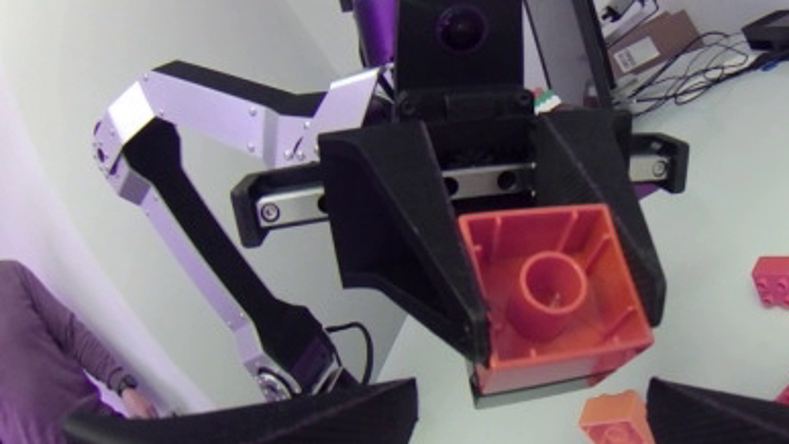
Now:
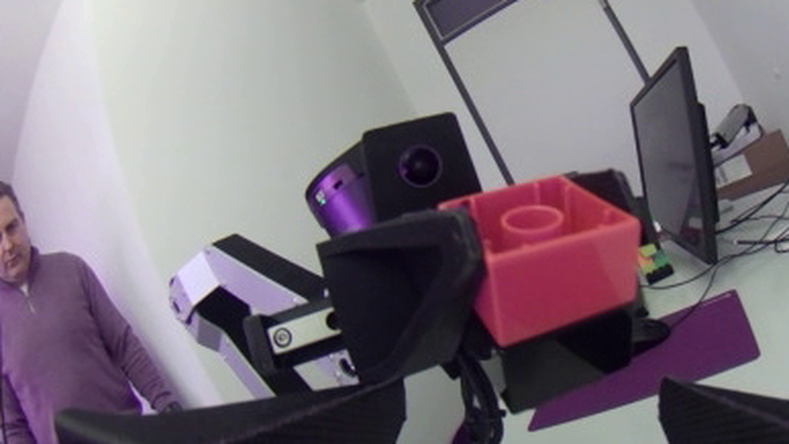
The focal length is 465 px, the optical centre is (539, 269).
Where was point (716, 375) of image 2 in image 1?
hidden
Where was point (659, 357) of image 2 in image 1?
hidden
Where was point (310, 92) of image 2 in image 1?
[211, 46]
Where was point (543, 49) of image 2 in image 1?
out of view
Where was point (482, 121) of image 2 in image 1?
hidden
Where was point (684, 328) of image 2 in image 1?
hidden
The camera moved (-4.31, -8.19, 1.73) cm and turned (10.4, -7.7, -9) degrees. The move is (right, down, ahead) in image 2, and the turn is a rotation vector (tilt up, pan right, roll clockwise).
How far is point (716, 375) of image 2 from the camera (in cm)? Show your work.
Match in image 1: hidden, so can't triangulate
Depth by eye ≈ 55.9 cm
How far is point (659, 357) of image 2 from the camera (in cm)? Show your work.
Match in image 1: hidden, so can't triangulate
Depth by eye ≈ 68.5 cm
